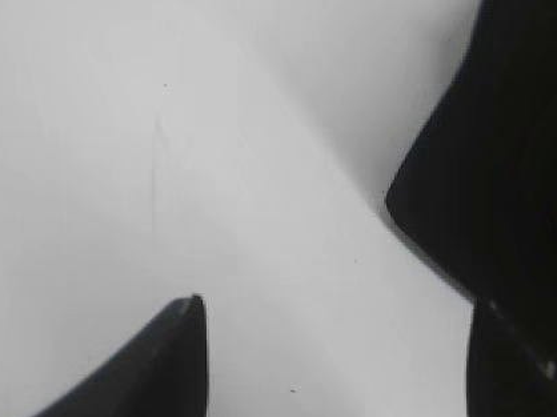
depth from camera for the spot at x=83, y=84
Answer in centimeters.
36.2 cm.
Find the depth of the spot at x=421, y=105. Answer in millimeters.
334 mm.
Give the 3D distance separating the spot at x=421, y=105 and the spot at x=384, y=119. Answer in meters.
0.021 m.
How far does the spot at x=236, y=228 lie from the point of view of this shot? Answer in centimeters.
32.1 cm.
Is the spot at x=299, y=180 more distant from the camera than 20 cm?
Yes.
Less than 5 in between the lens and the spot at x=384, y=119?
No.
